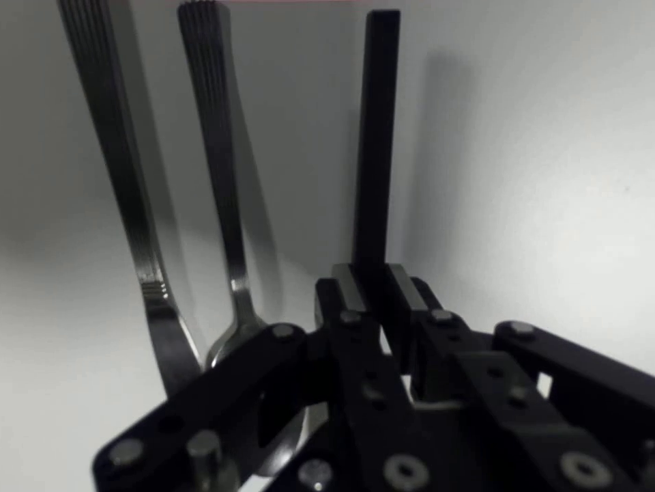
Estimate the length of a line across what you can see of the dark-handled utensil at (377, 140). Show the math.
True size ≈ 1.1 cm
Edge pixels: (359, 139), (392, 141)
Size in pixels = √((392 - 359)² + (141 - 139)²) = 33 px
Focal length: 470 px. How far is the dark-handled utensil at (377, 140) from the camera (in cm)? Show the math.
Depth = focal length × true size / size in pixels = 470 × 1.1 / 33 = 15.7 cm
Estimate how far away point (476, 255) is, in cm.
17.8
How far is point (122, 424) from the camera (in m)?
0.217
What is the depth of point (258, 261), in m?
0.185
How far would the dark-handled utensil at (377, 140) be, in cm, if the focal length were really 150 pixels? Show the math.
Depth = focal length × true size / size in pixels = 150 × 1.1 / 33 = 5.0 cm
